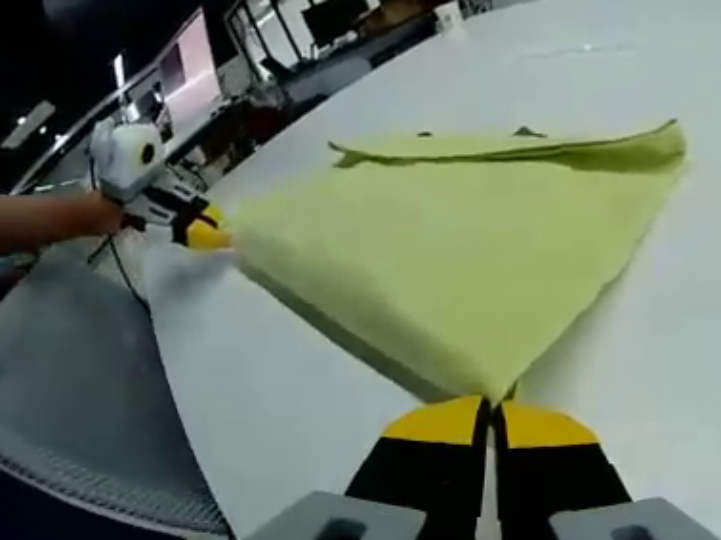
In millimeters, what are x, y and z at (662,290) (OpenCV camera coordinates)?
(123, 13, 134)

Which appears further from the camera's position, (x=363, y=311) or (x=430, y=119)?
(x=430, y=119)

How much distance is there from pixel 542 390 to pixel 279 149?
69.9cm

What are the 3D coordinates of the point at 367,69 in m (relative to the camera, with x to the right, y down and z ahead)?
(-0.011, -1.230, 2.304)

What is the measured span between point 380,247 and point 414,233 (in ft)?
0.074

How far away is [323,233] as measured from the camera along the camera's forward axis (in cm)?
29.7

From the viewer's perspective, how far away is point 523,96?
0.362 m

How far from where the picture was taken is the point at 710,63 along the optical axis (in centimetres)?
22.9

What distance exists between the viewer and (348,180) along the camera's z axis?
37.4cm

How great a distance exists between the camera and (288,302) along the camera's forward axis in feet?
0.953

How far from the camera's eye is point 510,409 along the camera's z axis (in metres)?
0.100

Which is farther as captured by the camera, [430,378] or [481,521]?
[430,378]

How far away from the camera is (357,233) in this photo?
27.6cm

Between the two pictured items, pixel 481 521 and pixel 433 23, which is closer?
pixel 481 521

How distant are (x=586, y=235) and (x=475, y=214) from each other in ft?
0.233

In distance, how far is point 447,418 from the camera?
3.91 inches

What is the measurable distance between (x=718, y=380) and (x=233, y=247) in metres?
0.403

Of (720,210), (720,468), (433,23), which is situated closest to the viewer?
(720,468)

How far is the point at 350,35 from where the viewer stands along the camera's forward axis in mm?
2351

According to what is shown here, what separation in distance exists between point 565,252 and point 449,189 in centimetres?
11.7

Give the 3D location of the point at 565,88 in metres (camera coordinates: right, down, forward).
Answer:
(0.193, -0.177, 0.326)

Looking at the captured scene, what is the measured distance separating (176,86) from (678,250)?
3.863 feet

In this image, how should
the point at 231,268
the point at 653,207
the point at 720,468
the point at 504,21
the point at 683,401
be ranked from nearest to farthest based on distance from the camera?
the point at 720,468
the point at 683,401
the point at 653,207
the point at 231,268
the point at 504,21
